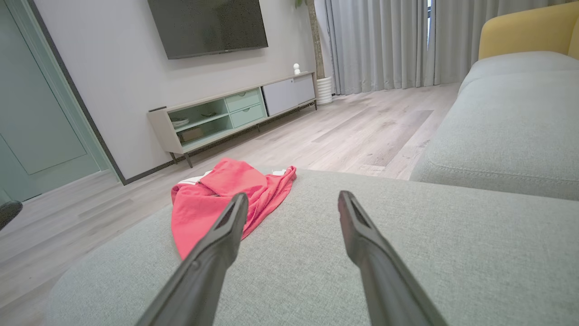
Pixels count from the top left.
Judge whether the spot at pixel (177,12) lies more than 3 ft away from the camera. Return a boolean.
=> True
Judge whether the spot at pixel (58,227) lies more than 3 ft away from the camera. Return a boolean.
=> True
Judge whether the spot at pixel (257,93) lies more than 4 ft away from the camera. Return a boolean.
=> True
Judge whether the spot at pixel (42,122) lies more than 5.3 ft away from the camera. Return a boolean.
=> True
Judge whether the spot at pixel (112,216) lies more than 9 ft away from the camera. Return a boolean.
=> False
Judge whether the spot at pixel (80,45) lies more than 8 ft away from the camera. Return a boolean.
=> False
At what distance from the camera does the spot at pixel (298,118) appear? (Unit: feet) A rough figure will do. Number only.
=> 9
